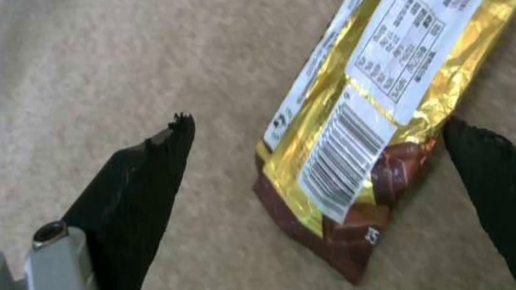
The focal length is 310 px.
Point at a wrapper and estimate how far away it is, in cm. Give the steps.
Pixel: (351, 147)
Edge pixels: (340, 9), (465, 87)
Size in the image = sqrt((465 - 340)^2 + (87 - 9)^2) = 147 px
Real size: about 6.1 cm
Distance from the camera = focal length * real size / size in the image = 310 * 6.1 / 147 = 12.9 cm
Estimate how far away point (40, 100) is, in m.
0.278
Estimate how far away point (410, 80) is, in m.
0.122
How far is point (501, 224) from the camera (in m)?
0.093
